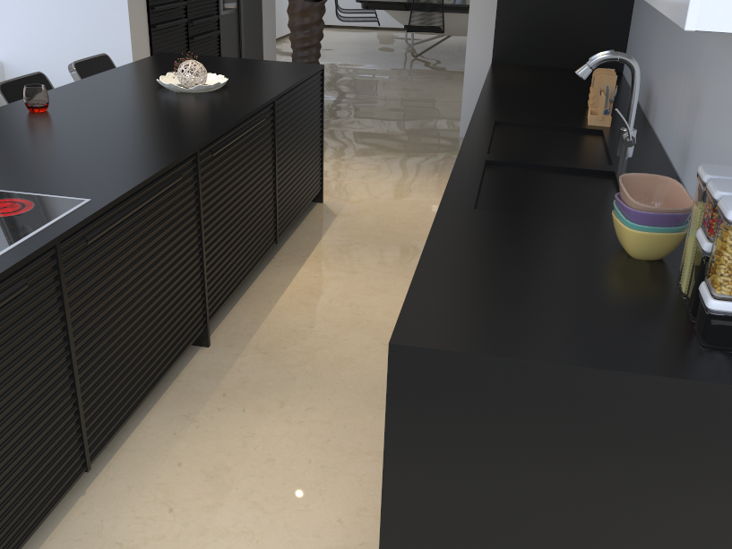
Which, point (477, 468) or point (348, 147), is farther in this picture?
point (348, 147)

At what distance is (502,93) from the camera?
411cm

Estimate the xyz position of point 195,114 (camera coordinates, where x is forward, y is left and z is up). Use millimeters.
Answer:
(3445, 729, 689)

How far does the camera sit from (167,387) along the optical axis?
10.0ft

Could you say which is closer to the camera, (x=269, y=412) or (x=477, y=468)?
(x=477, y=468)

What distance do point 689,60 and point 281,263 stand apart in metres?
2.18

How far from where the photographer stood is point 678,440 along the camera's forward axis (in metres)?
1.61

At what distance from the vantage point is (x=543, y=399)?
1.64 metres

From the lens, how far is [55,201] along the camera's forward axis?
2.38 metres

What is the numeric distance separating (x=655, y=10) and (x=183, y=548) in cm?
325

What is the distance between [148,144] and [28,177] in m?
0.51

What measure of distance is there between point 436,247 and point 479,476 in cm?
66

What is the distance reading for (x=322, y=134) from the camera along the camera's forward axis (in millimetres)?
4845

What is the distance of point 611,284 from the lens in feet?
6.45

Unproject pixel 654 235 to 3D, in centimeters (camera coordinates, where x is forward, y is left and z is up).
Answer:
(203, -75, 10)

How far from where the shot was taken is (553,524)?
1762 mm

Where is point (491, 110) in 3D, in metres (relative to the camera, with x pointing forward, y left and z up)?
(3.73, -0.59, 0.77)

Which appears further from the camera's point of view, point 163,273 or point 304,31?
point 304,31

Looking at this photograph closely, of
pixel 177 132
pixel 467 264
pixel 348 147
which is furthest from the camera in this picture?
pixel 348 147

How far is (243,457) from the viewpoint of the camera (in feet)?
8.77

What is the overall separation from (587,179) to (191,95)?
1945 mm

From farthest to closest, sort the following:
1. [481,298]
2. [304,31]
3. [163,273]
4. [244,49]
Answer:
[304,31] > [244,49] > [163,273] > [481,298]

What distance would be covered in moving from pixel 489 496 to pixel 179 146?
1827 mm
